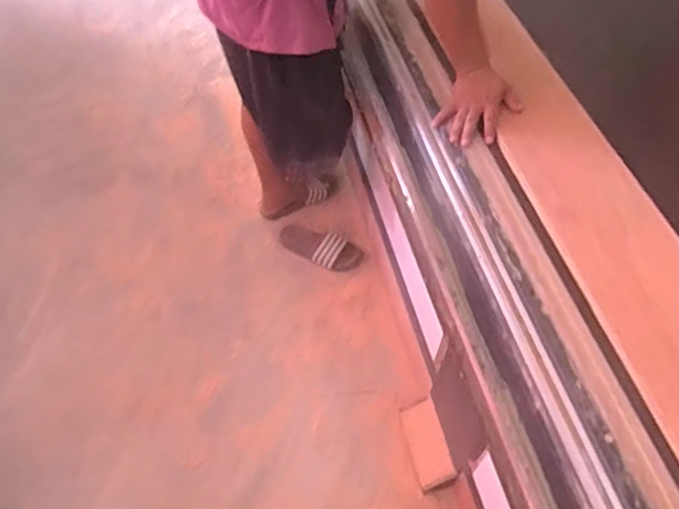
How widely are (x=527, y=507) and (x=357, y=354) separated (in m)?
0.795

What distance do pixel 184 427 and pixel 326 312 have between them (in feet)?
1.634

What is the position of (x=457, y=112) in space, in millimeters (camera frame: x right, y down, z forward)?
(227, -275, 1102)

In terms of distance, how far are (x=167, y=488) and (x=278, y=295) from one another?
1.944 ft

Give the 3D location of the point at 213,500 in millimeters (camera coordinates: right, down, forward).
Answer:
(-308, 598, 1379)

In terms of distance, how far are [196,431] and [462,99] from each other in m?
1.037

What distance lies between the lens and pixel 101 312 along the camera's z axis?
161.6 cm

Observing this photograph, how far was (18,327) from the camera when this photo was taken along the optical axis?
1572 millimetres

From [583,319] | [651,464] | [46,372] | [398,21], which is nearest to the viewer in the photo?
[651,464]

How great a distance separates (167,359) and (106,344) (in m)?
0.181

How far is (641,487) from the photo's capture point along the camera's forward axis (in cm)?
72.5

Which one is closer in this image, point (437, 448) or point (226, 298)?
point (437, 448)

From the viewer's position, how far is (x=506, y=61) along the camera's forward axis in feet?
3.741

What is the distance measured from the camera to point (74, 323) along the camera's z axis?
1594 millimetres

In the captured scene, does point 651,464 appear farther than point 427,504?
No

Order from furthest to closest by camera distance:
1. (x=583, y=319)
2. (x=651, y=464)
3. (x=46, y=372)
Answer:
(x=46, y=372) → (x=583, y=319) → (x=651, y=464)

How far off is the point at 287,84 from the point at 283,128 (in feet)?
0.500

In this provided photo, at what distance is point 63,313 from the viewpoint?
1599 mm

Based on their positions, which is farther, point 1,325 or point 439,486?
point 1,325

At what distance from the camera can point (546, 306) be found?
0.886m

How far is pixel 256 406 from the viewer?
1.509m

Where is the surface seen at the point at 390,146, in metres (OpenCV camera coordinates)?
(0.111, -0.236, 1.244)

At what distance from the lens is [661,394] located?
0.803 meters
